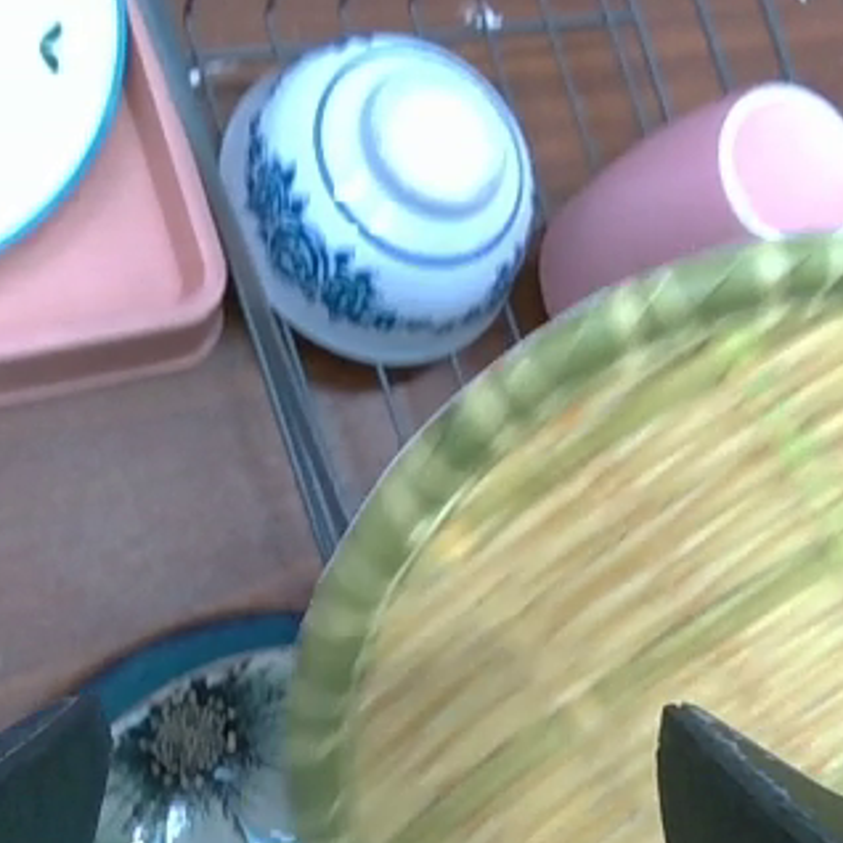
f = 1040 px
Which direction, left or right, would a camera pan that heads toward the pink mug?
right
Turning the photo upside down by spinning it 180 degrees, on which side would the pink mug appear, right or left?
left
